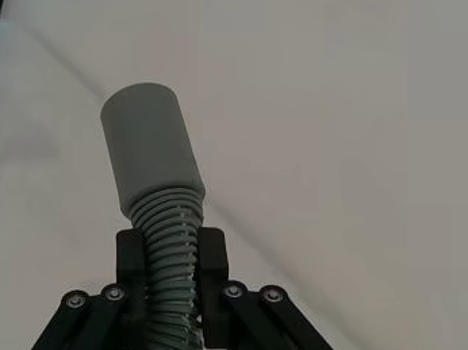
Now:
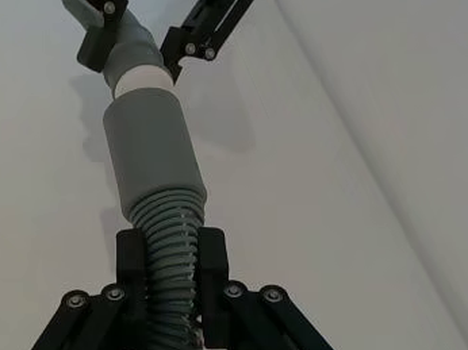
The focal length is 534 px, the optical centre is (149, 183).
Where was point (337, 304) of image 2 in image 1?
hidden
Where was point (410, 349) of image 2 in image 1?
hidden
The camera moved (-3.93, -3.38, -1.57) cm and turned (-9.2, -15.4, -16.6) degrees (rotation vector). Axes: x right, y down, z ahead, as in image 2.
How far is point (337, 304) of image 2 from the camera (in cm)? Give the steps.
Same point in image 1: hidden, so can't triangulate
Estimated depth ≈ 37.7 cm
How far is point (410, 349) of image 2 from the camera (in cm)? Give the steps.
Same point in image 1: hidden, so can't triangulate
Estimated depth ≈ 37.1 cm
